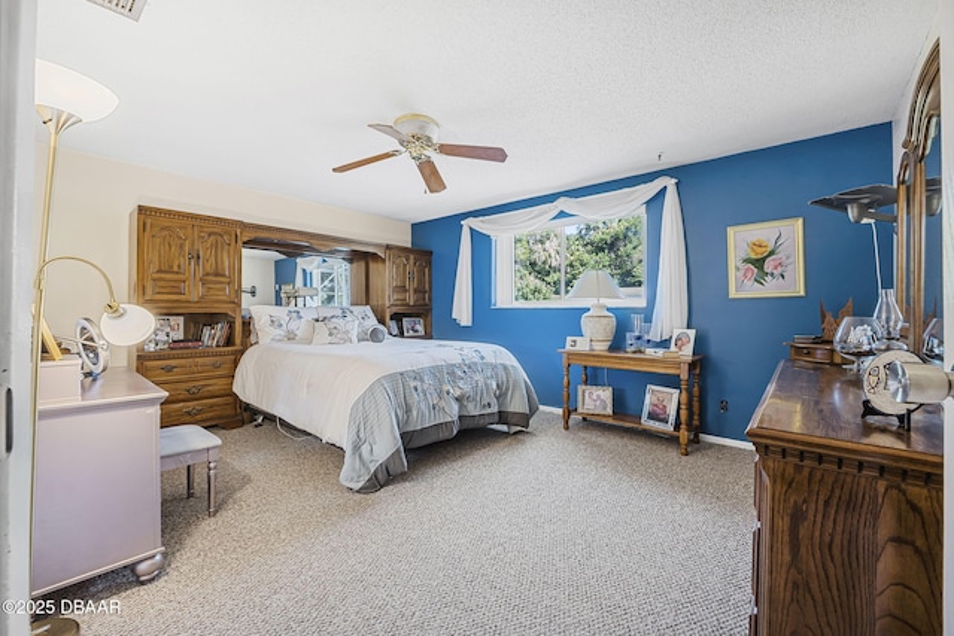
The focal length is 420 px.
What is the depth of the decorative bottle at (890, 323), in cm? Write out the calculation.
Edge pixels: (882, 288), (895, 349)
Real size ≈ 21.1 cm
Apparent size = √((895 - 882)² + (349 - 288)²) = 62 px
Distance from the camera = focal length · real size / apparent size = 420 · 21.1 / 62 = 142.9 cm
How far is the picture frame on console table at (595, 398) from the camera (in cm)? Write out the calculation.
Edge pixels: (577, 400), (613, 400)
Real size ≈ 32.1 cm
Apparent size = 613 - 577 = 36 px
Distance from the camera = focal length · real size / apparent size = 420 · 32.1 / 36 = 374.5 cm
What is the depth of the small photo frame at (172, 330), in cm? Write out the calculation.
Edge pixels: (155, 331), (184, 331)
Real size ≈ 25.6 cm
Apparent size = 184 - 155 = 29 px
Distance from the camera = focal length · real size / apparent size = 420 · 25.6 / 29 = 370.8 cm
